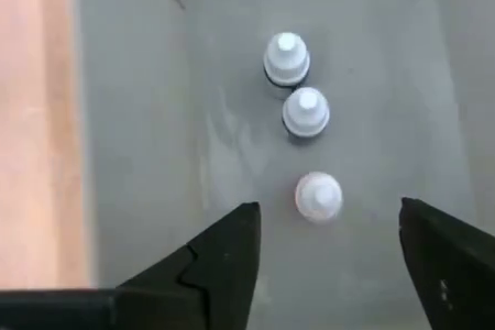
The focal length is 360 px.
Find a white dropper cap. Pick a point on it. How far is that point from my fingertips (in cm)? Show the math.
Where the fingertips would meet: at (327, 209), depth: about 11.0 cm
White dropper cap: at (287, 58), depth: about 12.6 cm
Forward = object depth - fingertip depth = 12.6 - 11.0 = 1.6 cm
Right of the fingertips: about -1.3 cm
Down from the fingertips: about -5.0 cm
Straight-line distance = sqrt(forward^2 + right^2 + down^2) = sqrt(1.6^2 + (-1.3)^2 + (-5.0)^2) = 5.4 cm
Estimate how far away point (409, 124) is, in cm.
16.7
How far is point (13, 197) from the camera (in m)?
0.165
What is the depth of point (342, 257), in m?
0.161
